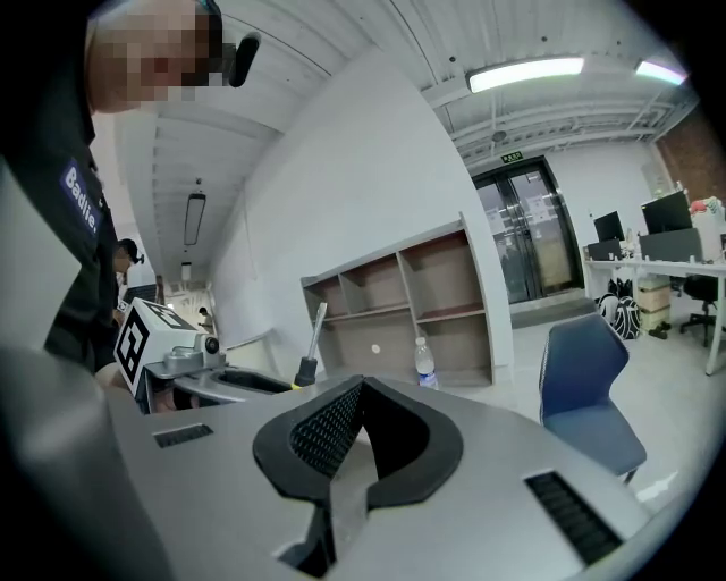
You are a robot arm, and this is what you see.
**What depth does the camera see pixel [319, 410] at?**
0.07 meters

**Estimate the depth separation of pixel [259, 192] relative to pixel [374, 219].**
0.63 meters

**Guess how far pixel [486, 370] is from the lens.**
0.57 meters

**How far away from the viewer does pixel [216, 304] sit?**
3.06 meters

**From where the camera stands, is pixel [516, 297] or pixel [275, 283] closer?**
pixel [275, 283]

